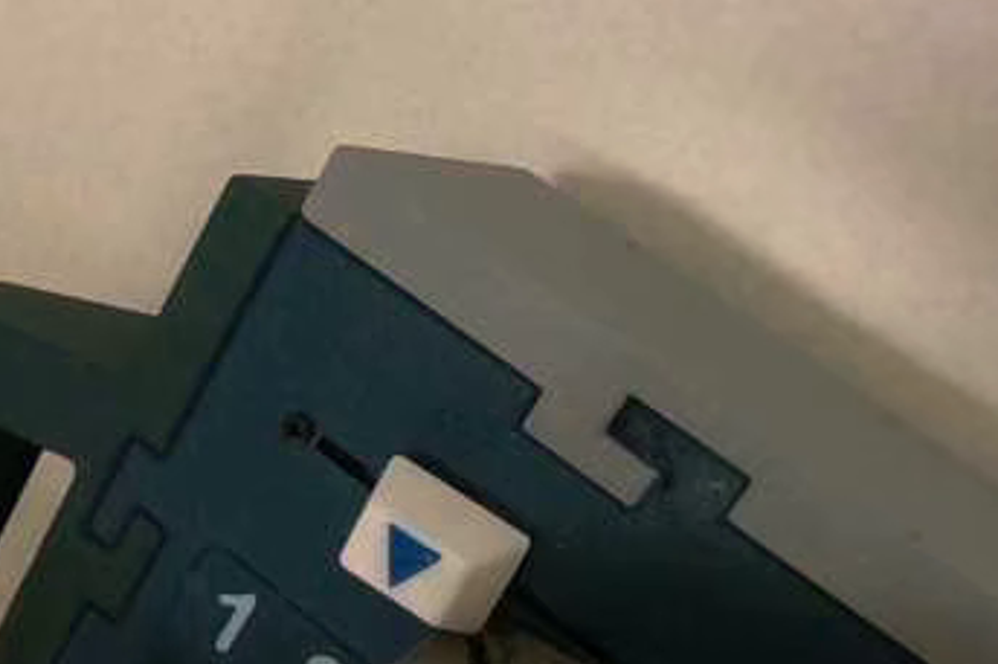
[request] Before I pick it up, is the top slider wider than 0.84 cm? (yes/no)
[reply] yes
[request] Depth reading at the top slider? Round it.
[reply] around 14 cm
